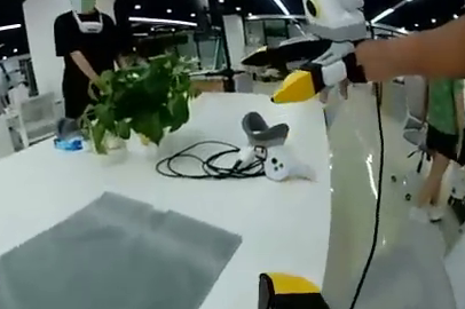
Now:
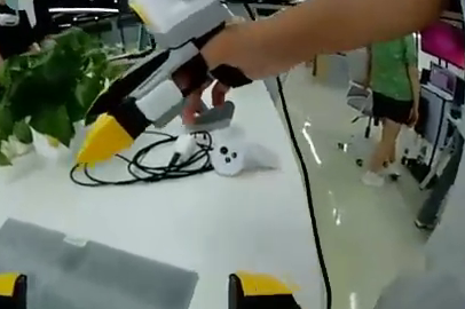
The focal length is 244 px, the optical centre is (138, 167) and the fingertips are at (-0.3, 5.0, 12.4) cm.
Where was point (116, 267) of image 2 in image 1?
[187, 228]
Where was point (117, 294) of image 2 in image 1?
[185, 245]
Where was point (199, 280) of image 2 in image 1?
[242, 244]
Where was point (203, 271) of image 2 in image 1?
[246, 238]
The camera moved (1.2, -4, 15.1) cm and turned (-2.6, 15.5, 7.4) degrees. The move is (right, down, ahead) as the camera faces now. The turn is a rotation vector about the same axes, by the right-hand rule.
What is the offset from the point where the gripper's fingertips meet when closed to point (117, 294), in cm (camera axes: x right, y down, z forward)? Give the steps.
Match in image 1: (185, 245)
Lens distortion: too large to triangulate
Depth by eye ≈ 25.7 cm
Right of the camera ≈ -2.4 cm
Down from the camera ≈ 15.0 cm
From the fingertips = (right, down, depth) - fingertips = (-2.4, 15.0, 25.7) - (-0.3, 5.0, 12.4) = (-2.1, 10.0, 13.3) cm
Between the fingers? no
